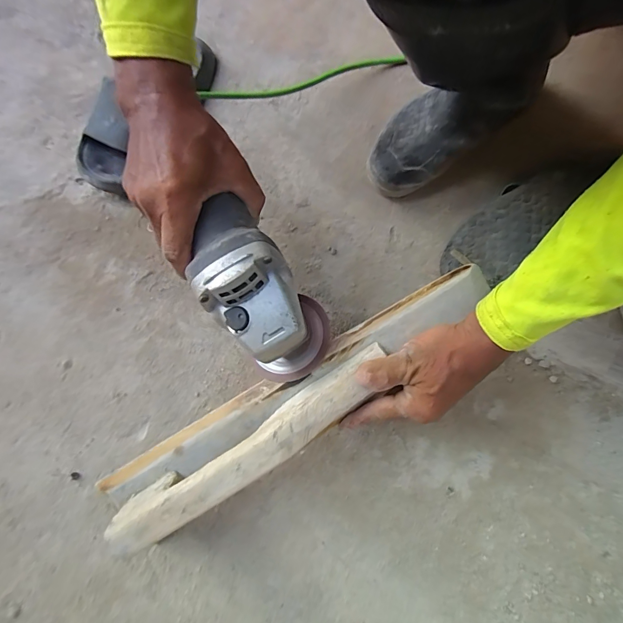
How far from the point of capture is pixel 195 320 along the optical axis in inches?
17.46

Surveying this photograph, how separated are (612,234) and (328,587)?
1.217 feet

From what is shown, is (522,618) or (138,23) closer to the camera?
(138,23)

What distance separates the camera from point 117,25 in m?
0.276

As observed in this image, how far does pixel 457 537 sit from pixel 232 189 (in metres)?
0.382

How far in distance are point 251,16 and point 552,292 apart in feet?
1.885

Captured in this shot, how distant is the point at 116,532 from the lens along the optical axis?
30.0 cm

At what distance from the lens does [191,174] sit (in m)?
0.288

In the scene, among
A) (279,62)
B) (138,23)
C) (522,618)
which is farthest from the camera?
(279,62)

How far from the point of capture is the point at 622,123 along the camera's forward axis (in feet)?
1.371

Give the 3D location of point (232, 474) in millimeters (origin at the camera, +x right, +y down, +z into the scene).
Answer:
(-59, 128, 288)

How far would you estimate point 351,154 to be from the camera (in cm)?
49.1

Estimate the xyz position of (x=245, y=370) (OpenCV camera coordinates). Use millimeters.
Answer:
(-69, 67, 416)

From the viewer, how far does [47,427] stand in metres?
0.418

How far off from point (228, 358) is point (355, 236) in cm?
21.3

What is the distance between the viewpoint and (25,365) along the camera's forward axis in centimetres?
44.6

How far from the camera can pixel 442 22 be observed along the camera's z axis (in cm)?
21.2

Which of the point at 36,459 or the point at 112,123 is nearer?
the point at 36,459

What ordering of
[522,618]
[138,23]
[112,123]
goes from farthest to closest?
[112,123]
[522,618]
[138,23]

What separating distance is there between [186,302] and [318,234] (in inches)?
7.10

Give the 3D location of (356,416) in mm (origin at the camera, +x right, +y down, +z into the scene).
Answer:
(43, 95, 321)

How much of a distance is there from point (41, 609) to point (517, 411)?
49.9cm

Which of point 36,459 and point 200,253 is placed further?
point 36,459
